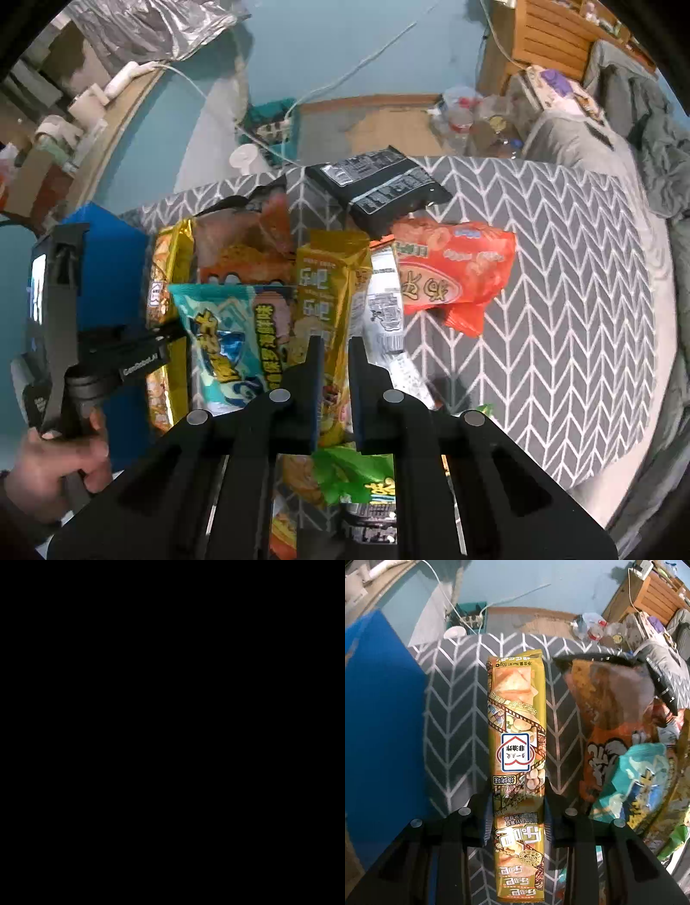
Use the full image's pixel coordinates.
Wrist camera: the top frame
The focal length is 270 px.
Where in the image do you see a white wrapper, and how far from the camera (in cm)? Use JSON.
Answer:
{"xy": [386, 310], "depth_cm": 17.4}

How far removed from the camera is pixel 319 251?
0.156 metres

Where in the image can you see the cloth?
(573, 302)

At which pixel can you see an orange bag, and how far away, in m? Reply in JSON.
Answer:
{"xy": [245, 254], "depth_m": 0.181}

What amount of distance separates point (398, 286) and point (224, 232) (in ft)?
0.430

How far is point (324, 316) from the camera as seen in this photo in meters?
0.151

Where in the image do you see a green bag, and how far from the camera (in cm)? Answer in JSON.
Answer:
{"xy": [357, 478], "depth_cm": 13.5}

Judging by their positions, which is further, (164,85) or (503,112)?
(503,112)

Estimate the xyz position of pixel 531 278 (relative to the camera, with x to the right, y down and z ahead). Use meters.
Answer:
(0.189, 0.000, 0.203)

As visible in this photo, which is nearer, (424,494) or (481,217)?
(424,494)

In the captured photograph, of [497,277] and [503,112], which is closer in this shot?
[497,277]

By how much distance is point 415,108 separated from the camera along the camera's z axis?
111.0cm

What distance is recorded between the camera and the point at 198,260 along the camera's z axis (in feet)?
0.605

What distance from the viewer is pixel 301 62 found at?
88.6cm

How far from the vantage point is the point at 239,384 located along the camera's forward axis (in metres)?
0.164

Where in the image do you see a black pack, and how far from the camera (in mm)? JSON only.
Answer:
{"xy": [380, 190], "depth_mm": 204}

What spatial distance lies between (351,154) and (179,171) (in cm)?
72.5

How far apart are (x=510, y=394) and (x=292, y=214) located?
27.1 centimetres

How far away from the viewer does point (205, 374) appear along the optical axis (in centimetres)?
16.6

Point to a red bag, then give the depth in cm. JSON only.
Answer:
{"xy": [452, 267], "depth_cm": 19.0}

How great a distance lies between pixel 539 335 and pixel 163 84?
1.012 metres

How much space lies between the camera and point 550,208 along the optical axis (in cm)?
21.4

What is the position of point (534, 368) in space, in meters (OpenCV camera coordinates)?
(0.183, 0.082, 0.182)
